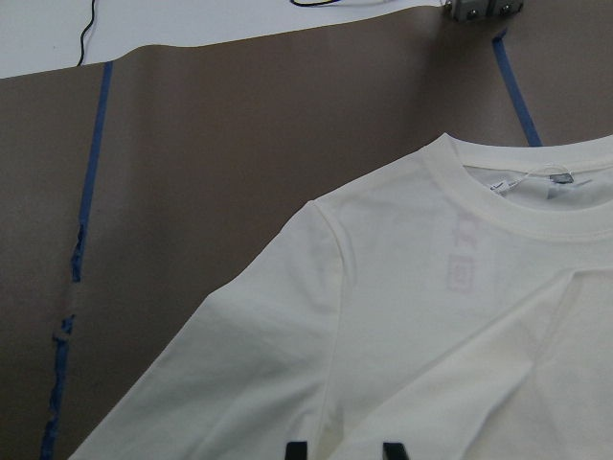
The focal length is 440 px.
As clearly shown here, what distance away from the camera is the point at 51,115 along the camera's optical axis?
1.510ft

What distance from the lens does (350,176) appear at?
0.383 metres

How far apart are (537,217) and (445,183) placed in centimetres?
7.4

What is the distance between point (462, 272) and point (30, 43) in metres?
0.723

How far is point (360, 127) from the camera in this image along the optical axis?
1.328ft

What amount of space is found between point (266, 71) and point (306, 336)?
10.83 inches

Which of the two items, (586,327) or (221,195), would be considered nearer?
(586,327)

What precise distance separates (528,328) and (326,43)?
13.00 inches

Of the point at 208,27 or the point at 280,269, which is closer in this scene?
the point at 280,269

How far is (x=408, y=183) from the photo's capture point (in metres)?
0.371

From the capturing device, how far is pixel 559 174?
357 mm

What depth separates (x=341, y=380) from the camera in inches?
11.98

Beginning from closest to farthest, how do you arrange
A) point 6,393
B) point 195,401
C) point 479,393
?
point 479,393 < point 195,401 < point 6,393

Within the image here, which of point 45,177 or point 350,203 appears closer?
point 350,203

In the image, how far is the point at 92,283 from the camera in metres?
0.366

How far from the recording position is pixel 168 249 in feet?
1.218

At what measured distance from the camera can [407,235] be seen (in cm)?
34.9

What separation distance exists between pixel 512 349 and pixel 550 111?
0.217m

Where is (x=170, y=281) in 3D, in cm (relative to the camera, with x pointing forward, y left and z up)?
(35.8, 11.1, -4.3)

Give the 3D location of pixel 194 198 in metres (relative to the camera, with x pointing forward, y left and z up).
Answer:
(0.391, 0.100, 0.026)

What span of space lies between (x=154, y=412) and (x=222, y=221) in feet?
0.507

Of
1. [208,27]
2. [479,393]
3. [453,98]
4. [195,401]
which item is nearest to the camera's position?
[479,393]

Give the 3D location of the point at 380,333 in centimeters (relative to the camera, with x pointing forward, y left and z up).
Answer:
(31.6, -5.2, -7.5)
